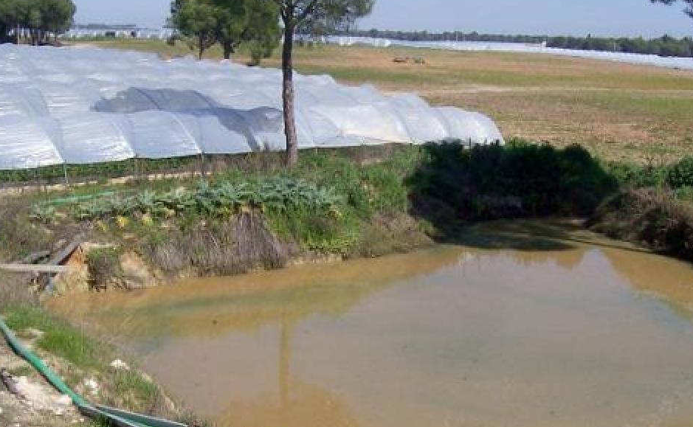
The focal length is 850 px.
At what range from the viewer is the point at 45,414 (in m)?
6.70

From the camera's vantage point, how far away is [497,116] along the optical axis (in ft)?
124

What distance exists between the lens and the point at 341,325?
12210mm

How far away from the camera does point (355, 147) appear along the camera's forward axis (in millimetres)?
19762

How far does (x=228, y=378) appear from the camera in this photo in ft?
33.2

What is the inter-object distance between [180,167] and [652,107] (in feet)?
112

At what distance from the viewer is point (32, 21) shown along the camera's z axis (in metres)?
58.7

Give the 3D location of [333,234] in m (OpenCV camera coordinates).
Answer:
(-0.23, 0.38, 15.49)

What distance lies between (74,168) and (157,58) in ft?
70.7

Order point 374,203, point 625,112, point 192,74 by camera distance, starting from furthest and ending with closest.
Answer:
1. point 625,112
2. point 192,74
3. point 374,203

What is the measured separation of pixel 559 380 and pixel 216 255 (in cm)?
638

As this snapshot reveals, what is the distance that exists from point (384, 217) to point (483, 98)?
31.8 metres

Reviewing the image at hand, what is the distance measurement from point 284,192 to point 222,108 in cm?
556

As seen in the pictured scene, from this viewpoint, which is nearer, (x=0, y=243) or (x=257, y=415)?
(x=257, y=415)

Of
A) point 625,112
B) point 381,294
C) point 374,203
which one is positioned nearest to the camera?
point 381,294

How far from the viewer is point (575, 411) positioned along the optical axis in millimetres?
9306

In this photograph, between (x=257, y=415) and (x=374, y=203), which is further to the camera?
(x=374, y=203)

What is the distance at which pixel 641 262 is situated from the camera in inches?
625

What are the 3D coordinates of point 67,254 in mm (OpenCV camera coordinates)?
(-4220, 627, 12976)

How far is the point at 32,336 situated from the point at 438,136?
1488 cm

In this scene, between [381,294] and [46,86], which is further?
[46,86]

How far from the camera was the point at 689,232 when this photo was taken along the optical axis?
630 inches

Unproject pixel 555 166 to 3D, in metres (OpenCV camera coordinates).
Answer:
(4.90, -1.11, 19.81)
